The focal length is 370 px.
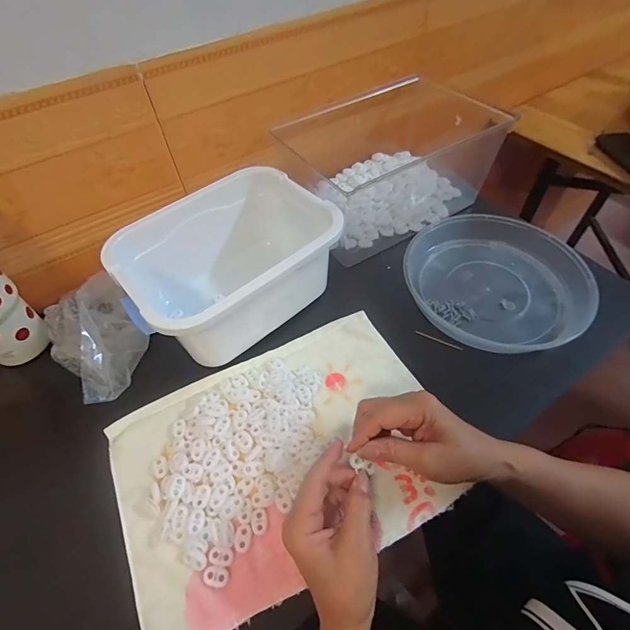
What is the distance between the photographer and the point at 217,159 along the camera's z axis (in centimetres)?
53.8

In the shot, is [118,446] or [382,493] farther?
[118,446]

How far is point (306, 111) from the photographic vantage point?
0.560 m

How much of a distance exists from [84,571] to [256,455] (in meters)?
0.250

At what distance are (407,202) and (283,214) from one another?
22.5cm

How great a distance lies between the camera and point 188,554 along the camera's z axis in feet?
1.080

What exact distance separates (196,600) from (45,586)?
186 millimetres

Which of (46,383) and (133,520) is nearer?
(133,520)

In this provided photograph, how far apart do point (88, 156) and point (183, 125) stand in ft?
0.400

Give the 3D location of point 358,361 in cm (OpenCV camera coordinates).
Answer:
(5.3, 5.8, 44.9)

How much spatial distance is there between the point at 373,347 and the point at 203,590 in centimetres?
29.8

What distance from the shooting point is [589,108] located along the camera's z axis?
0.829 m

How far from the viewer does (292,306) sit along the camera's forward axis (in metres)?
0.507

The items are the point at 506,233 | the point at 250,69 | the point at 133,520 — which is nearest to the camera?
the point at 133,520

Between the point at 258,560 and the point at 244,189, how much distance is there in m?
0.440

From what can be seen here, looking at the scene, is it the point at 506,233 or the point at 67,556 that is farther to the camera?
the point at 506,233

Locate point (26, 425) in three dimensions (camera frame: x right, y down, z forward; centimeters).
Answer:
(-35.3, 13.5, 44.8)

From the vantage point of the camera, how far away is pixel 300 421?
15.44 inches

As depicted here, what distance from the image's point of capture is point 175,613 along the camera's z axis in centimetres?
31.3

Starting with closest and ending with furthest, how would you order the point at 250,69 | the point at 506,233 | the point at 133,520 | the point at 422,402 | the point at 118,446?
the point at 422,402 → the point at 133,520 → the point at 118,446 → the point at 250,69 → the point at 506,233

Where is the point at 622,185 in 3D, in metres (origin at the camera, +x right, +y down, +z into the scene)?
(0.577, -0.243, 0.687)

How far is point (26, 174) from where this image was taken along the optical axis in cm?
42.8

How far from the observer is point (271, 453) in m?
0.378
